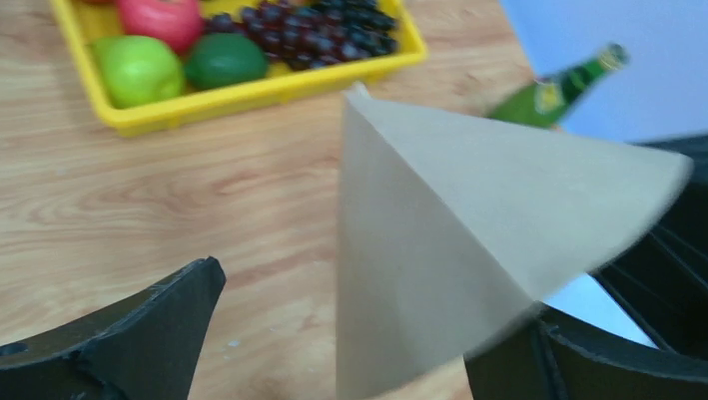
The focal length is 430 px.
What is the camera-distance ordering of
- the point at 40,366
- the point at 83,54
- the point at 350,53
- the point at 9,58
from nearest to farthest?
1. the point at 40,366
2. the point at 83,54
3. the point at 9,58
4. the point at 350,53

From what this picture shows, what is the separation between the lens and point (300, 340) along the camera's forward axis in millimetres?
415

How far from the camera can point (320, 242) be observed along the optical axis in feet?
1.504

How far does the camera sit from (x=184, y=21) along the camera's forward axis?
408mm

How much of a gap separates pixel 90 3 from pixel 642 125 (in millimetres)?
742

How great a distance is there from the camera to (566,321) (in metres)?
0.094

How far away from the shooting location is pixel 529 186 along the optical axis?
10.8 cm

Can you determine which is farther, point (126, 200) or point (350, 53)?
point (350, 53)

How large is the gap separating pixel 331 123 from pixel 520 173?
0.418 metres

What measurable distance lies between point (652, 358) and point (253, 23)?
18.55 inches

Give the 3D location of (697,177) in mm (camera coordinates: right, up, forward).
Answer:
(91, 6, 117)

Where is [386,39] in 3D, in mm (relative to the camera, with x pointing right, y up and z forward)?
(40, 197, 539)

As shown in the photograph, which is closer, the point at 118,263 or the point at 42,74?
the point at 118,263

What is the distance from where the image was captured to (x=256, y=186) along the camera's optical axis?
0.449m

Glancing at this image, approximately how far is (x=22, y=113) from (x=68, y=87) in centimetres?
4.7

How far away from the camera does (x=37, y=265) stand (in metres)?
0.343

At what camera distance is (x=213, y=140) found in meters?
0.445

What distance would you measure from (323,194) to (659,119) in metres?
0.519

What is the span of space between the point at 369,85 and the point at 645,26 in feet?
1.359

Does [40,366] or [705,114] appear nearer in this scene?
[40,366]

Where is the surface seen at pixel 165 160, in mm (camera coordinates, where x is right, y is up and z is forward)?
(-186, 39, 417)

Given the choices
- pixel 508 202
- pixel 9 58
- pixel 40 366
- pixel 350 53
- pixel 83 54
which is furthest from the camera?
pixel 350 53

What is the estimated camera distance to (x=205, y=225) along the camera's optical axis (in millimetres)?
413
